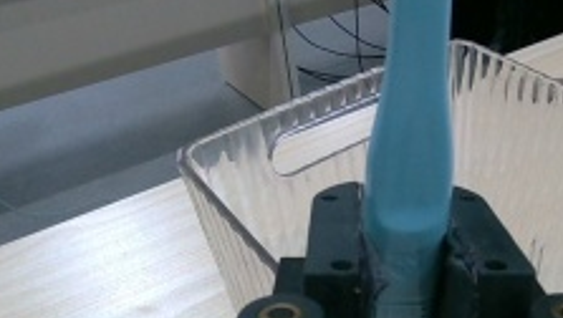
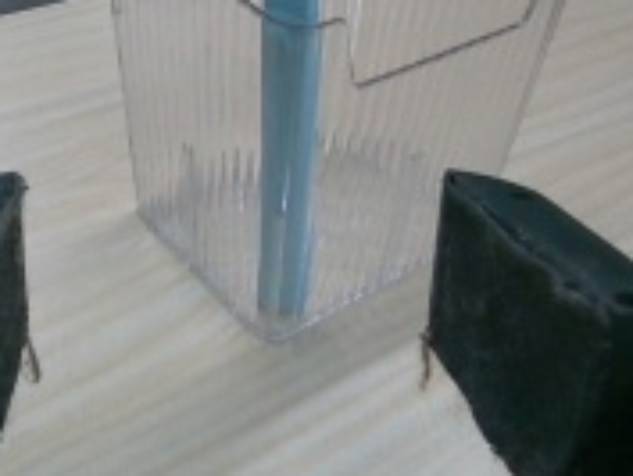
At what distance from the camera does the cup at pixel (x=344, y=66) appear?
177 mm, roughly.
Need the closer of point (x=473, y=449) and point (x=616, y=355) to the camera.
Point (x=616, y=355) is closer.
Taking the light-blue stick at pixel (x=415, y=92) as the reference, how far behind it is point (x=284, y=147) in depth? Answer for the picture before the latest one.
by 88 mm
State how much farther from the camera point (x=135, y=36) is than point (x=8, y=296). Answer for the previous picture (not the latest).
That's about 1224 mm.
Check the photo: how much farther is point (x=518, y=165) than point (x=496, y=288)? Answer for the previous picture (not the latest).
104 mm more distance.
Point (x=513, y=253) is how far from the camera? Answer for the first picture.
Looks like 75 mm.
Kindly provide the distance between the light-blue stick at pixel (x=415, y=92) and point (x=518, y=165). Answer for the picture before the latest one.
I'd say 115 mm.
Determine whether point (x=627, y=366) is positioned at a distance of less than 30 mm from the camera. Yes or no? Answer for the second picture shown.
No
